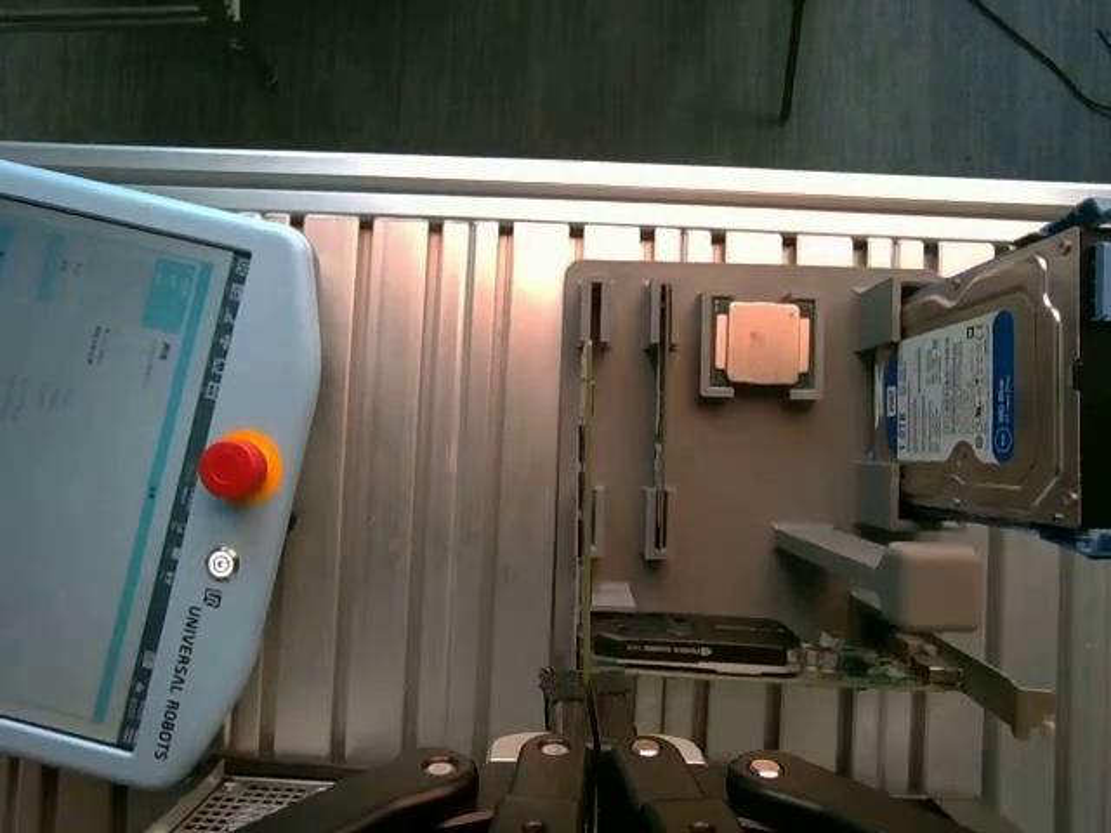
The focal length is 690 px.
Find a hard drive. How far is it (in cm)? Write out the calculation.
Pixel: (993, 398)
Endpoints: (992, 261), (992, 521)
Size in the image = 521 − 261 = 260 px
Actual size ≈ 10.2 cm
Distance from the camera = focal length × actual size ÷ size in the image = 690 × 10.2 ÷ 260 = 27.1 cm
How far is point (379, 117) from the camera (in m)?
1.247
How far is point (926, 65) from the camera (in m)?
1.270
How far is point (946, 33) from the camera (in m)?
1.275
